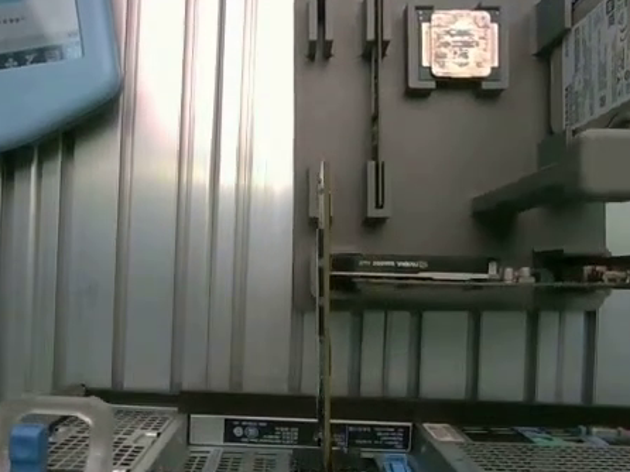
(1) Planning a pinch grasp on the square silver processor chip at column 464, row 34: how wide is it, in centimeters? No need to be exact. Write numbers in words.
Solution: Four centimetres.
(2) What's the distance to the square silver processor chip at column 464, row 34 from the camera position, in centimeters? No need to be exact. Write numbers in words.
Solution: Thirty-five centimetres.
